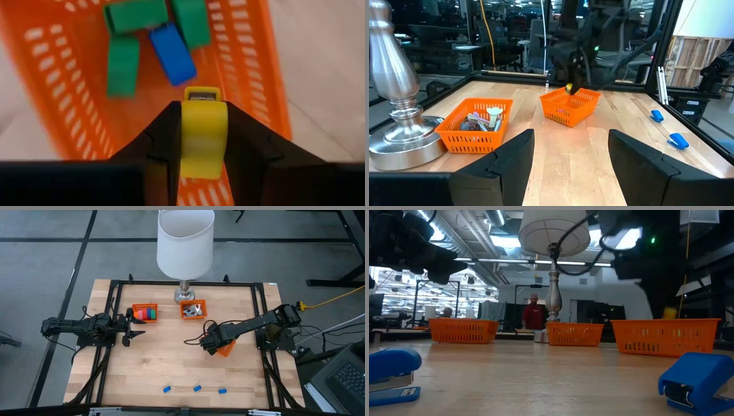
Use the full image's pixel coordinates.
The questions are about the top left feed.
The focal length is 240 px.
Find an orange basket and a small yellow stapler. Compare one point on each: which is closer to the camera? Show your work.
Orange basket: at (48, 99), depth: about 10.6 cm
Small yellow stapler: at (202, 127), depth: about 8.6 cm
Comparison: 8.6 < 10.6
Closer: small yellow stapler
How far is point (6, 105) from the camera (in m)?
0.148
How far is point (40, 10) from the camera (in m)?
0.112
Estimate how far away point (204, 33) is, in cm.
14.7
